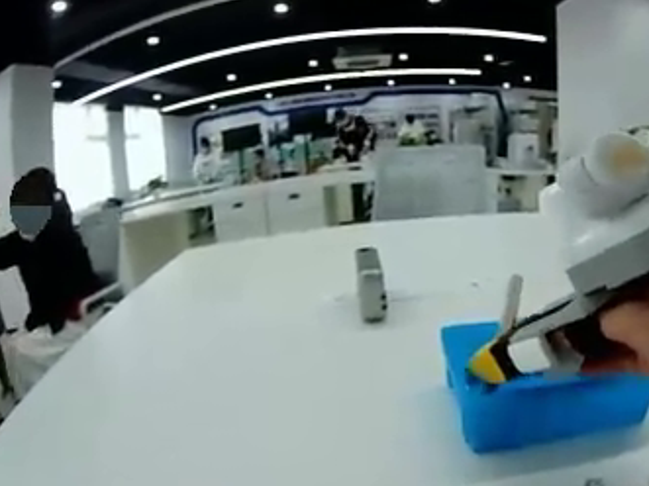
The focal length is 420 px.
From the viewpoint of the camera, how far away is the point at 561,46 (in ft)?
10.293

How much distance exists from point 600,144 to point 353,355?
0.341m

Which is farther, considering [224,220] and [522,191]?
[522,191]

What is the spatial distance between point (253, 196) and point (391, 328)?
2.297 metres

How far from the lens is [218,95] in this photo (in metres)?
5.788

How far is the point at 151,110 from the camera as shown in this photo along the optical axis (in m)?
5.576

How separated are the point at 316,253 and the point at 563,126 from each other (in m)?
3.309

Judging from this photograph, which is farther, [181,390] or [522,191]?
[522,191]

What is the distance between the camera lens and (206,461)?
30.6cm

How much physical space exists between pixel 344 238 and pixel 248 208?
1808 millimetres

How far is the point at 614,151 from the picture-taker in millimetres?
159

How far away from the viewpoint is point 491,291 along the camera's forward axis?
0.559 m

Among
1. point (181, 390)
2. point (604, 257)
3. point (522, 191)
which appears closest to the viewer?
point (604, 257)

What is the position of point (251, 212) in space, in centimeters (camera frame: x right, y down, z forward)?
(-48.2, -20.6, 270.2)

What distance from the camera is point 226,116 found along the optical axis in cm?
592.0

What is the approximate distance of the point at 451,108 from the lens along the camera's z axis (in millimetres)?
5063

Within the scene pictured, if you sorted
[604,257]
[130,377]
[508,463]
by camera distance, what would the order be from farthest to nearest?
1. [130,377]
2. [508,463]
3. [604,257]

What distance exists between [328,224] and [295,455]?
257.2 cm

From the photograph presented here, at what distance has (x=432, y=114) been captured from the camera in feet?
16.863

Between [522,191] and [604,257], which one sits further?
[522,191]

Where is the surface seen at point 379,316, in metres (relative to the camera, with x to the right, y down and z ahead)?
(0.069, 0.093, 0.513)

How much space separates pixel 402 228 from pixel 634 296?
85.7cm

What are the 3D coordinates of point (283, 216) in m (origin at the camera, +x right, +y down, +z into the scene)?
(-0.272, -0.174, 2.697)
